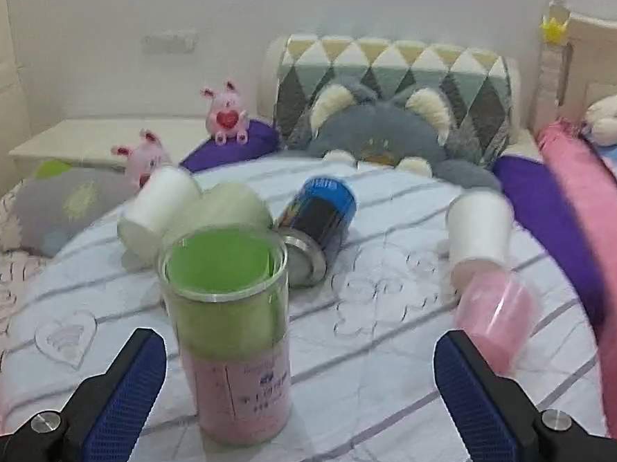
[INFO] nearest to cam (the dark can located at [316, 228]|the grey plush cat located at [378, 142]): the dark can
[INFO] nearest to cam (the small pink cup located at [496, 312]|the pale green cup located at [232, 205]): the small pink cup
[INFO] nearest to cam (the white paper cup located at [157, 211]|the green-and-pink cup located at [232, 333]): the green-and-pink cup
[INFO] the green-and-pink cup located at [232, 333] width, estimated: 5.9 centimetres
